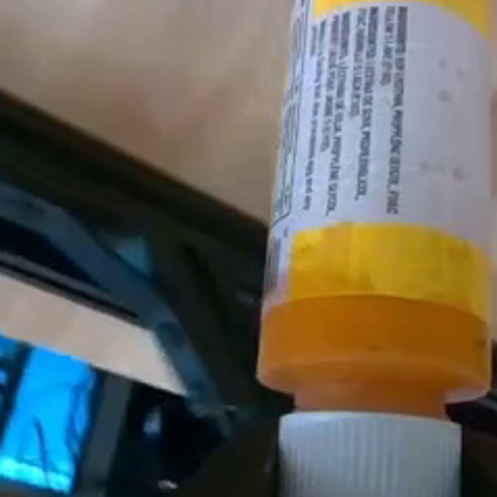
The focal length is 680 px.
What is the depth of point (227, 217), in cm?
22.1
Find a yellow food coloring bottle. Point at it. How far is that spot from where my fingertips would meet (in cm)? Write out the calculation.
Where the fingertips would meet: at (371, 455), depth ≈ 11.0 cm
Yellow food coloring bottle: at (381, 186), depth ≈ 9.5 cm
Forward = object depth - fingertip depth = 9.5 - 11.0 = -1.5 cm
Right of the fingertips ≈ 0.0 cm
Down from the fingertips ≈ -4.0 cm
Total distance = sqrt(forward^2 + right^2 + down^2) = sqrt((-1.5)^2 + 0.0^2 + (-4.0)^2) = 4.3 cm
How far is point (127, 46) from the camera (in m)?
0.169
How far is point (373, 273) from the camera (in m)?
0.092
